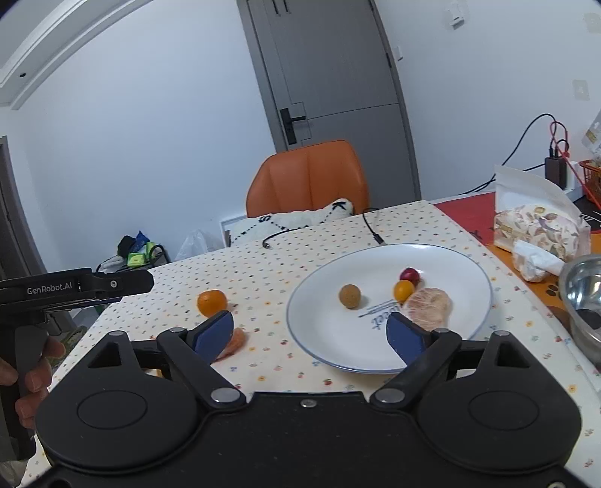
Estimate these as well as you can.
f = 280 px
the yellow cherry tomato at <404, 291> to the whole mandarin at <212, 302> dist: 9.6 inches
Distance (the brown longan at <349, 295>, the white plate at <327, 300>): 1.1 inches
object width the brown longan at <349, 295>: 1.2 inches
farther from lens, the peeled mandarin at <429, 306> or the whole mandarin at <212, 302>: The whole mandarin
